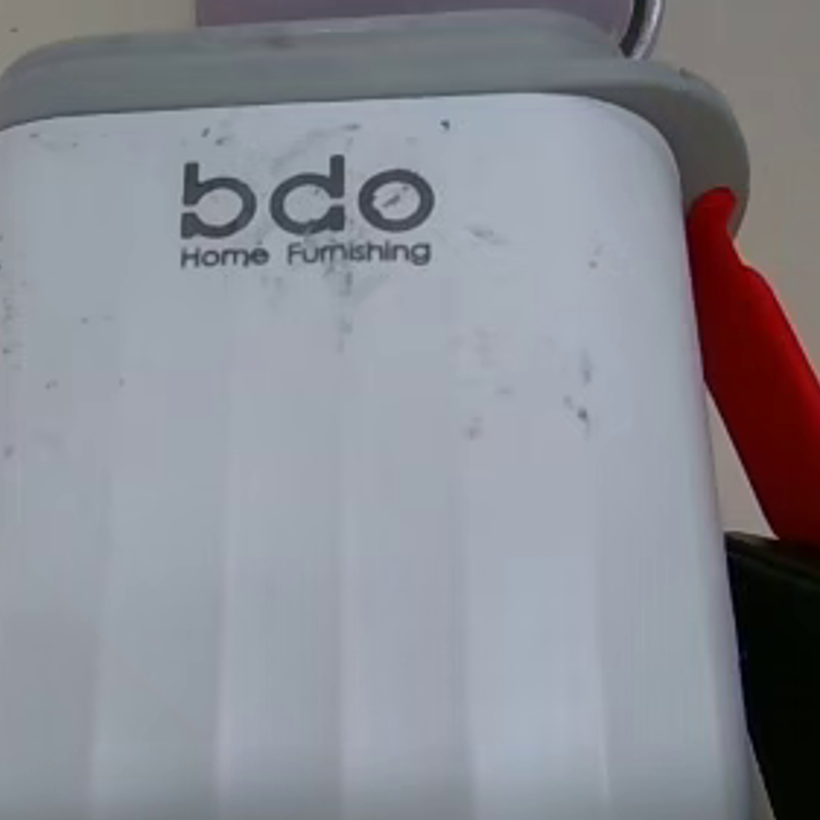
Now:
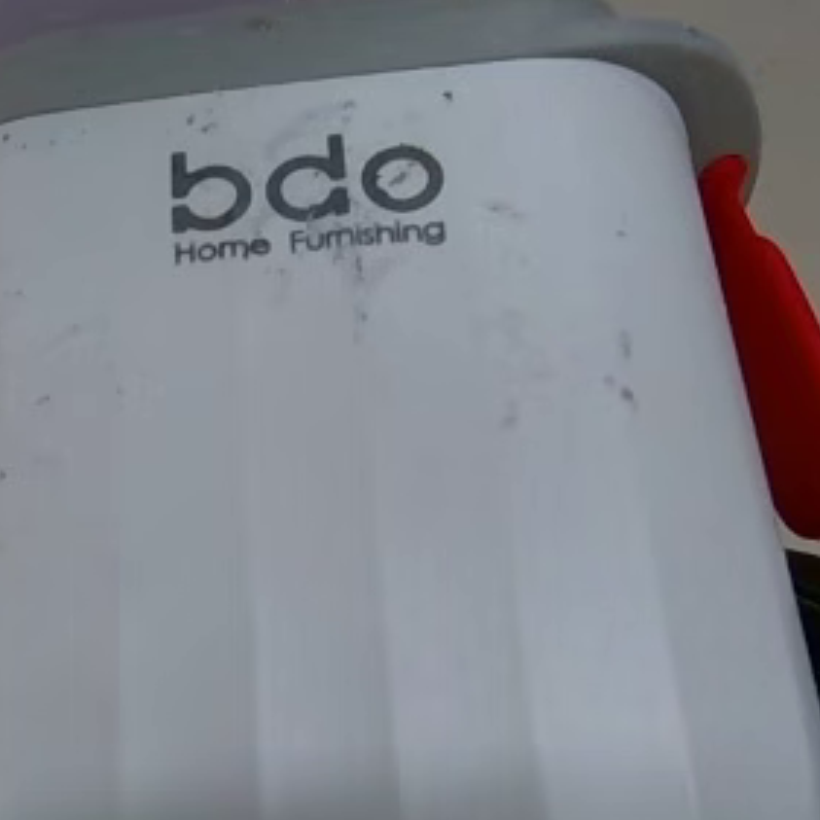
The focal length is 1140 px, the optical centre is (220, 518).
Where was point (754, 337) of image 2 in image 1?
on the gripper
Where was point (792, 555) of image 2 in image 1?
on the gripper
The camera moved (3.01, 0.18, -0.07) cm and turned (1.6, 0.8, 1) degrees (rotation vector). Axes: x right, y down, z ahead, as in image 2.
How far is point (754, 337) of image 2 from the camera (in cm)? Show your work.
Same point in image 1: it moves with the camera, so can't triangulate
Depth ≈ 8.5 cm
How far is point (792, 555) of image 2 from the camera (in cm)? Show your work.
Same point in image 1: it moves with the camera, so can't triangulate
Depth ≈ 8.4 cm
